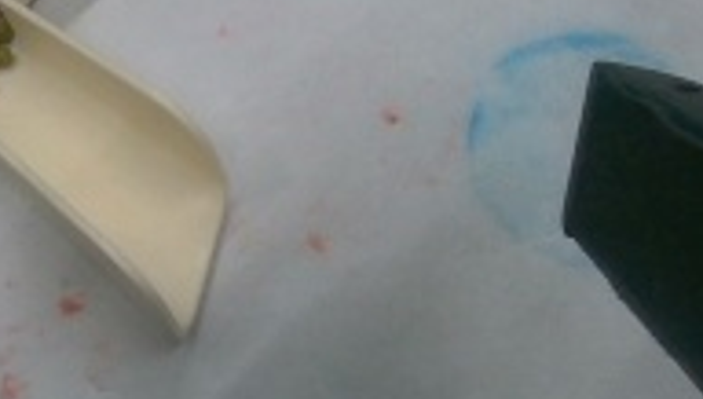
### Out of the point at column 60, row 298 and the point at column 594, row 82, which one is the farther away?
the point at column 60, row 298

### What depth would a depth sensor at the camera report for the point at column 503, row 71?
15.8 centimetres

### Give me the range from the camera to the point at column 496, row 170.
14.8 centimetres

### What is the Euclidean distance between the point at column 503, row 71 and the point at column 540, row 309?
4.8 centimetres

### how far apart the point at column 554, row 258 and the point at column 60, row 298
8.7 centimetres

